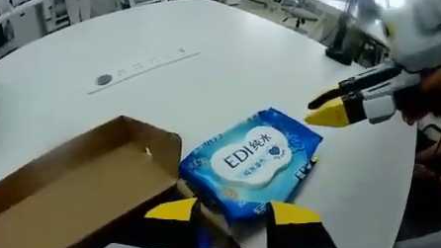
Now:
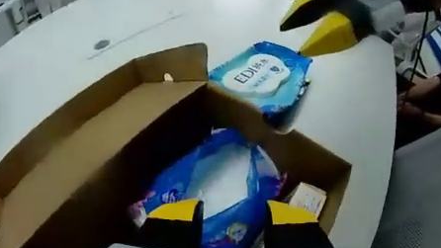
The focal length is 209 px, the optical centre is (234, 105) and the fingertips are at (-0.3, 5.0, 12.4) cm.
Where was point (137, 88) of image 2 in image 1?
[125, 147]
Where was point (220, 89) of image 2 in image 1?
[193, 190]
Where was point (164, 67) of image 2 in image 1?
[146, 140]
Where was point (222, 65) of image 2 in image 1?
[215, 138]
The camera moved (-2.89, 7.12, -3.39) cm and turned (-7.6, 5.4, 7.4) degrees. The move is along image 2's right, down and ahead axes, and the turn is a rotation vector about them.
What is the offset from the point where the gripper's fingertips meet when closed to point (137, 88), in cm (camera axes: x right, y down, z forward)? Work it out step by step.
Match in image 1: (125, 147)
Lens distortion: too large to triangulate
Depth by eye: about 27.6 cm
Right of the camera: about -13.8 cm
Down from the camera: about -2.5 cm
Offset = (right, down, depth) - fingertips = (-13.8, -2.5, 27.6) - (-0.3, 5.0, 12.4) = (-13.5, -7.5, 15.2) cm
Between the fingers? no
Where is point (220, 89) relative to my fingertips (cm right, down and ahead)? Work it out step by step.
Match in image 1: (193, 190)
Lens distortion: too large to triangulate
Depth by eye: about 19.1 cm
Right of the camera = (x - centre x) * depth / focal length = (220 - 234) * 19.1 / 209 = -1.3 cm
Down from the camera = (y - centre y) * depth / focal length = (89 - 105) * 19.1 / 209 = -1.5 cm
Offset = (right, down, depth) - fingertips = (-1.3, -1.5, 19.1) - (-0.3, 5.0, 12.4) = (-1.0, -6.5, 6.7) cm
Between the fingers? no
